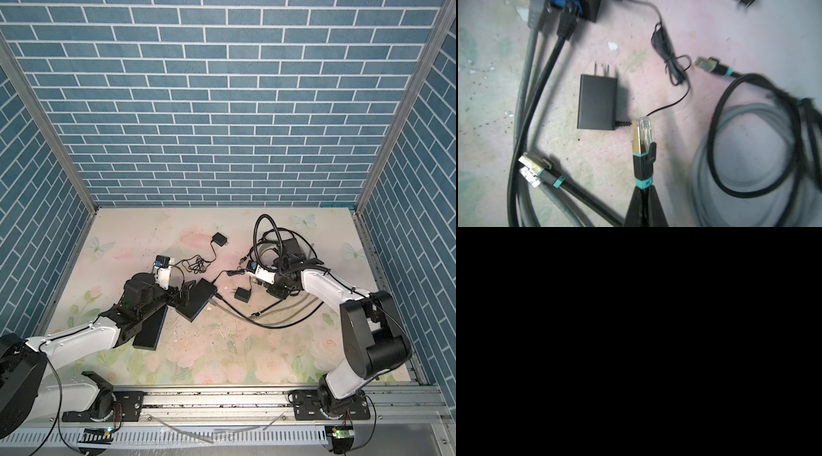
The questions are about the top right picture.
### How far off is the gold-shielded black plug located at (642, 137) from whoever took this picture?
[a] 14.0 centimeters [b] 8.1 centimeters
[b]

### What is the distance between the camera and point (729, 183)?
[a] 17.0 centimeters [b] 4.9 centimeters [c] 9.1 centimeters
[a]

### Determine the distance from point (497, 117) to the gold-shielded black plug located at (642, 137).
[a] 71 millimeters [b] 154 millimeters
[b]

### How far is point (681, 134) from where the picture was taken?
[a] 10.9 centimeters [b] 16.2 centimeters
[b]

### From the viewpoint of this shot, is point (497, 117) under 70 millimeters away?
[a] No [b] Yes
[a]

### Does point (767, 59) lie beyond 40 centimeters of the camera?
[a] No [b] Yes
[a]

